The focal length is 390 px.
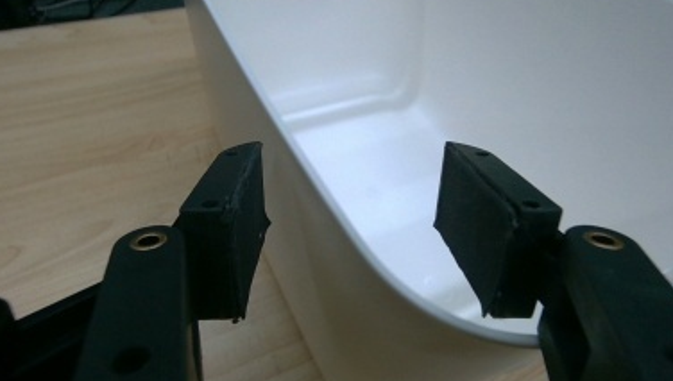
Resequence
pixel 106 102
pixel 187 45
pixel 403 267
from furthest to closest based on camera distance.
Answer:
pixel 187 45 > pixel 106 102 > pixel 403 267

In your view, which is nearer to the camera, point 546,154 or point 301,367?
point 301,367

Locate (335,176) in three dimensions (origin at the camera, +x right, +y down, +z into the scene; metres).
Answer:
(-0.001, -0.010, 0.284)

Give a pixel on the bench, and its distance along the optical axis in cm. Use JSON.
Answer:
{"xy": [67, 142], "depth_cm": 27.1}

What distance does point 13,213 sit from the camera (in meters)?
0.233

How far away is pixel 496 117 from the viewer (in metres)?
0.276

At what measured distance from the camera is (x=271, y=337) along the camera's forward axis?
0.211 m

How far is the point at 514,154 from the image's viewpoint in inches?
10.61

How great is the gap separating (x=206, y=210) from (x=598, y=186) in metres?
0.236

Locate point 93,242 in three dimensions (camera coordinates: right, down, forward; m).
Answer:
(-0.145, 0.031, 0.228)

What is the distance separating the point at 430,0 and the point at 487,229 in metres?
0.263

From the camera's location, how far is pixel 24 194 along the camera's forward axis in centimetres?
24.1

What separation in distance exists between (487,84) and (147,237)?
26.3 centimetres

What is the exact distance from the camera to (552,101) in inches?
9.58

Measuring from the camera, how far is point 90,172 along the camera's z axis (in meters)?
0.258

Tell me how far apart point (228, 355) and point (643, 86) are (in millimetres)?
259

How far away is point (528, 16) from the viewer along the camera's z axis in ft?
0.796
